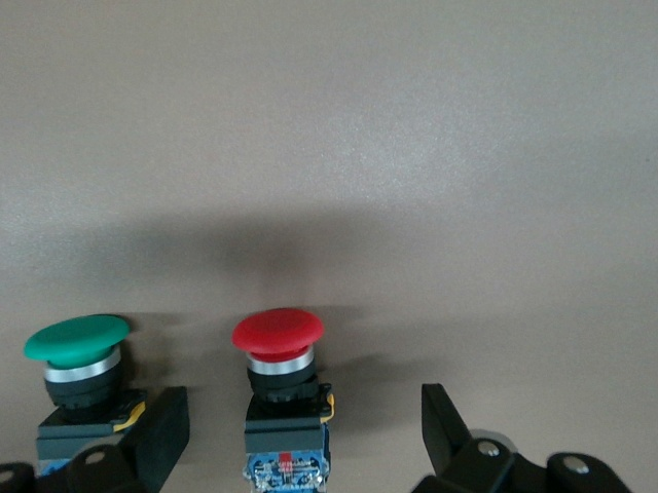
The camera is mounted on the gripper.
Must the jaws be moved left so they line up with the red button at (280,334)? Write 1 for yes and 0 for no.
1

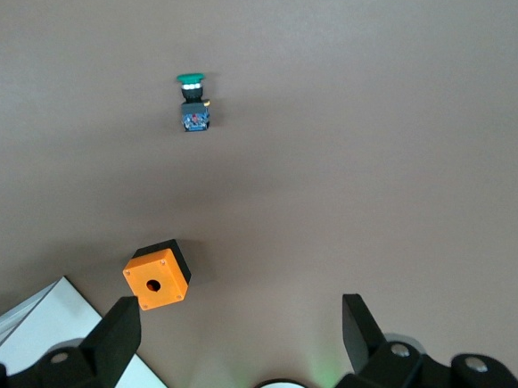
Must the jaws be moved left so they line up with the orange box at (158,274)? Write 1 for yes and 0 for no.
1

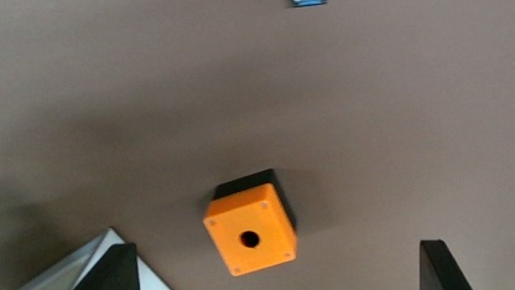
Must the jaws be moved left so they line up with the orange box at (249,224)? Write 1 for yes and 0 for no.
1

